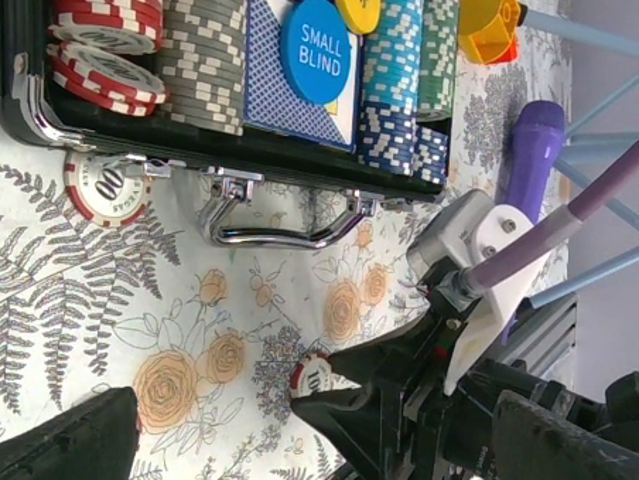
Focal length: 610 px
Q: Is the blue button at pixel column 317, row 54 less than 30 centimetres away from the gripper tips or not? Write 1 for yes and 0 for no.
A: 1
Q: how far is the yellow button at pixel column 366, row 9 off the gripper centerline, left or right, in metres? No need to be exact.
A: right by 0.03 metres
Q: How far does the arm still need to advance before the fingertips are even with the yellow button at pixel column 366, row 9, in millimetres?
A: around 260 millimetres
